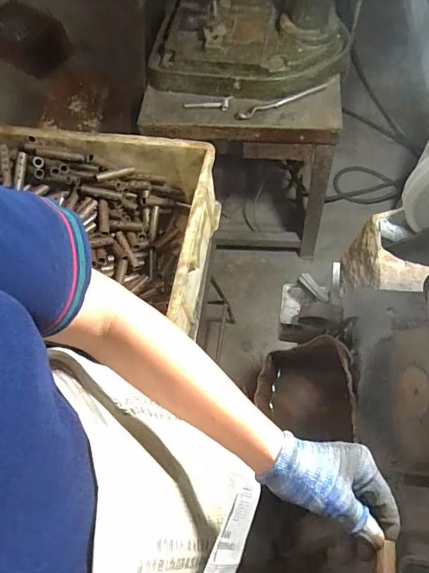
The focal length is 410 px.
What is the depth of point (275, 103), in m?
1.025
